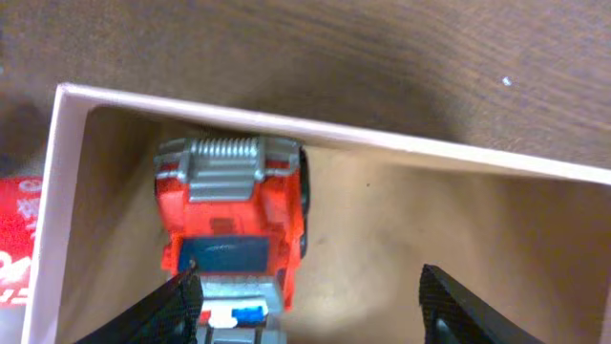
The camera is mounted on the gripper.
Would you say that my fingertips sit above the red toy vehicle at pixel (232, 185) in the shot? No.
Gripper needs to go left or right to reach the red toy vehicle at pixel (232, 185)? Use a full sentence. Relative to the gripper, the red toy vehicle at pixel (232, 185) is on the left.
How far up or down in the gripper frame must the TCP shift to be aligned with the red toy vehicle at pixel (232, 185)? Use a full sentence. Seen from the wrist camera, the red toy vehicle at pixel (232, 185) sits off the gripper axis vertically, at 2.0 cm up.
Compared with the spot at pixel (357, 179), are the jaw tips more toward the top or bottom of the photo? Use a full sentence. The jaw tips are closer to the bottom edge than the spot at pixel (357, 179).
